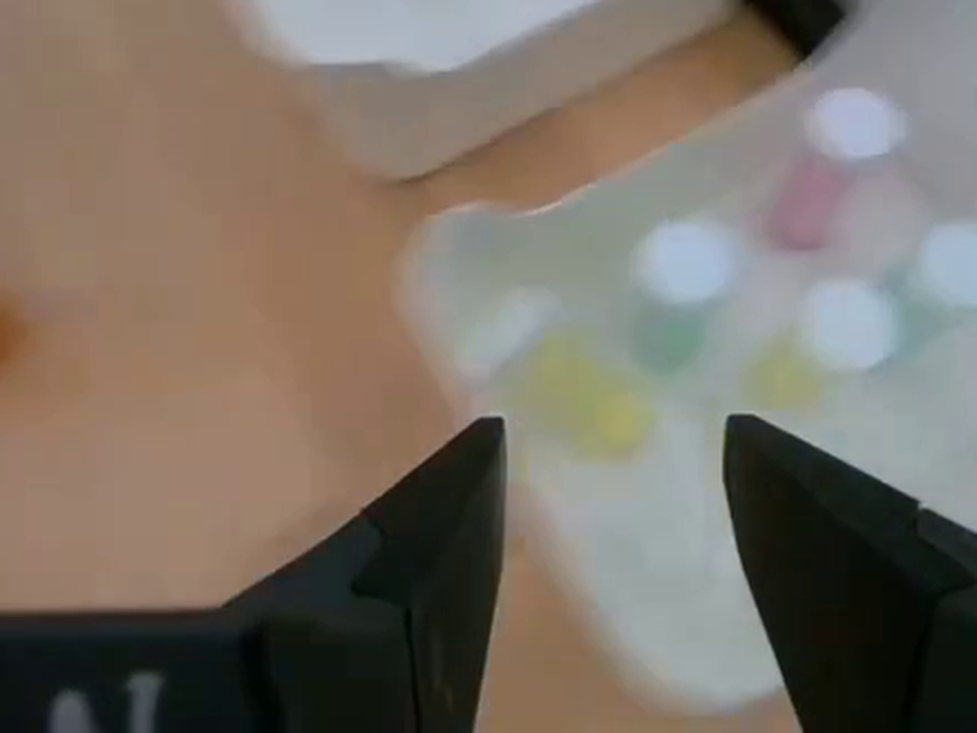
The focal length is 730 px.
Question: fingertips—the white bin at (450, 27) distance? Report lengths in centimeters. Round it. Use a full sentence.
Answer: The white bin at (450, 27) is located 25cm from the end effector's fingertips.

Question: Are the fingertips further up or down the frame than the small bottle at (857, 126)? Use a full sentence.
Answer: The fingertips are further down in the frame.

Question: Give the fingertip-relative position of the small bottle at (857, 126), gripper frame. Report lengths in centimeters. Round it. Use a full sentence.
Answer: Relative to the gripper's fingertips, the small bottle at (857, 126) is positioned 8cm to the right, 4cm up and 13cm forward.

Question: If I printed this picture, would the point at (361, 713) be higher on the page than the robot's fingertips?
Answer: No.

